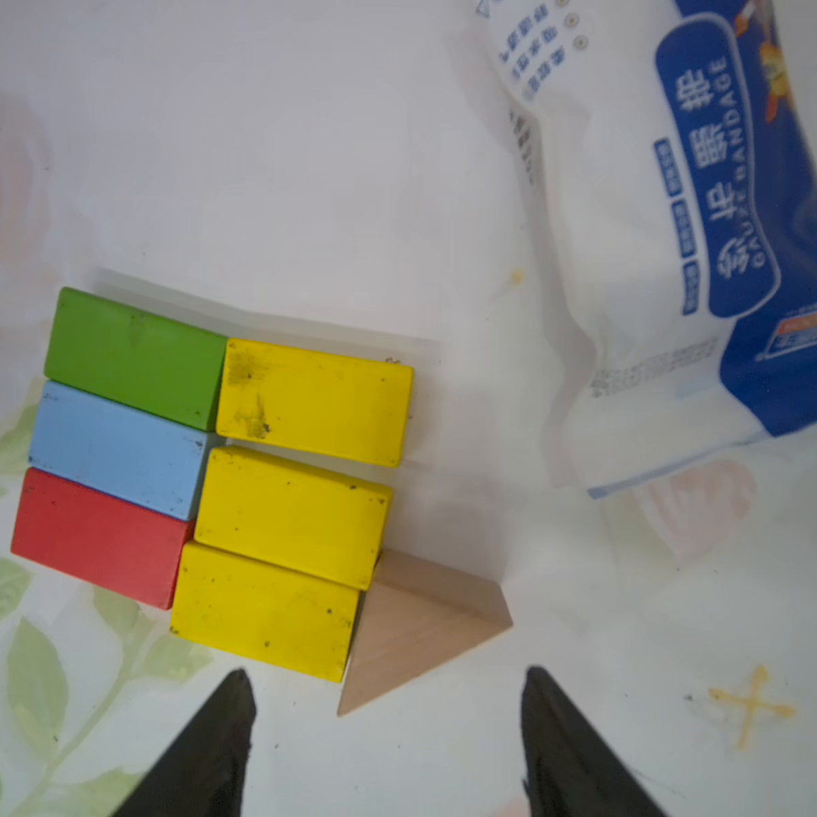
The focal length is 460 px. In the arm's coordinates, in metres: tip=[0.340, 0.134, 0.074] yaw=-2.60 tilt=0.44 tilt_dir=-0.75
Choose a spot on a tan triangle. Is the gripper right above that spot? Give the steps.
Tan triangle: at (424, 622)
Spot straight below the gripper: (404, 609)
Offset right in the image ≈ 0.006 m
Offset up in the image ≈ -0.004 m
Image right, in the arm's axes = (cos(yaw), sin(yaw)) = (cos(-2.60), sin(-2.60)) = (-0.857, -0.516)
Image up, in the arm's axes = (-sin(yaw), cos(yaw)) = (0.516, -0.857)
Move = offset right · image right + offset up · image up = 0.006 · (-0.857, -0.516) + (-0.004) · (0.516, -0.857) = (-0.007, 0.000) m
Target = tip + move = (0.340, 0.134) + (-0.007, 0.000) = (0.333, 0.134) m
Length of the move = √((-0.007)² + 0.000²) = 0.007 m
Lined up (within 0.02 m)? 0.007 < 0.02, so yes
